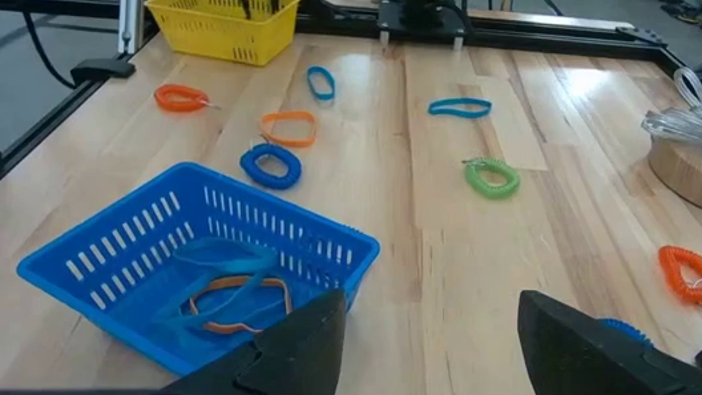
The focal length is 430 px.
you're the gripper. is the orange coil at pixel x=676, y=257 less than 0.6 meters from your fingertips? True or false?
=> True.
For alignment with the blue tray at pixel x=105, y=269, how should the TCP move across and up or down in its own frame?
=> Left: 0.19 meters, down: 0.05 meters.
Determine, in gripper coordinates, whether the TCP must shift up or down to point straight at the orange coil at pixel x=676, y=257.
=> Down.
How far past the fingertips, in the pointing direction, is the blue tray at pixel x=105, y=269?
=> 0.13 meters.
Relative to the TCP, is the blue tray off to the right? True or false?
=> False.
